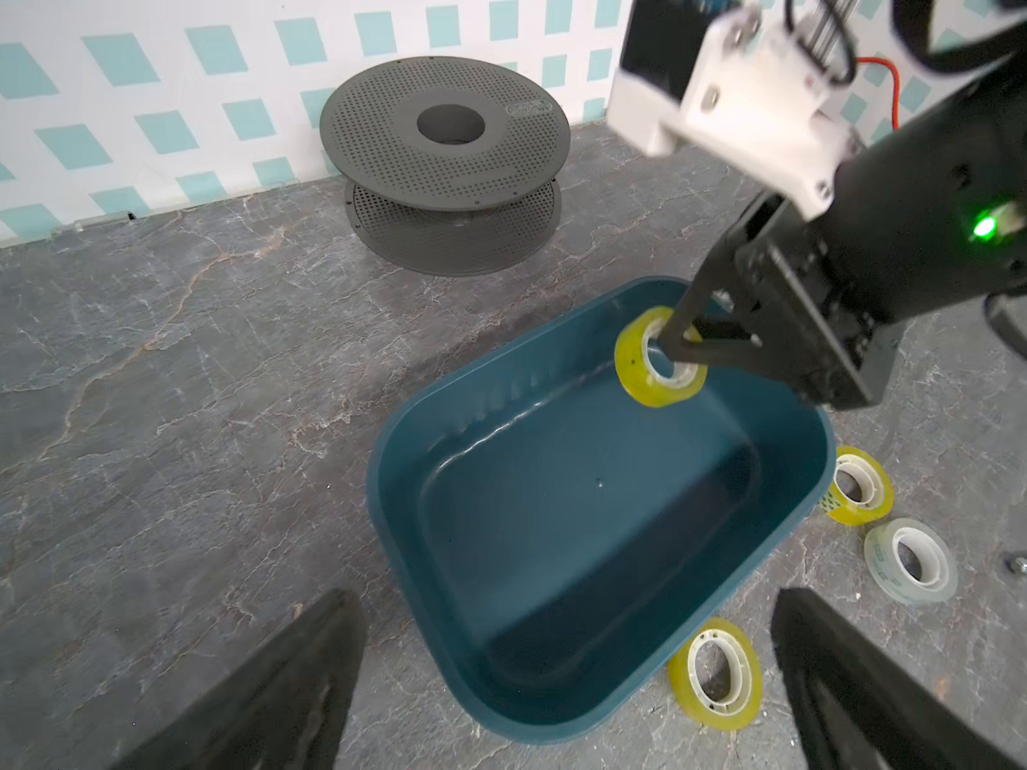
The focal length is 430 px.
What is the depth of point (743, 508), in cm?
28.6
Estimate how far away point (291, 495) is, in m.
0.261
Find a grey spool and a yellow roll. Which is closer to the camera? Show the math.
Grey spool: pixel (429, 242), depth ≈ 37.4 cm
Yellow roll: pixel (852, 511), depth ≈ 28.3 cm
Compare the depths: 28.3 < 37.4
Closer to the camera: yellow roll
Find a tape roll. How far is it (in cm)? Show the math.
Location: (728, 715)
Edge pixels: (687, 714), (753, 648)
Size in pixels = √((753 - 687)² + (714 - 648)²) = 93 px
Real size ≈ 4.8 cm
Distance = focal length · real size / size in pixels = 430 · 4.8 / 93 = 22.2 cm
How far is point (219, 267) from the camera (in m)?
0.337
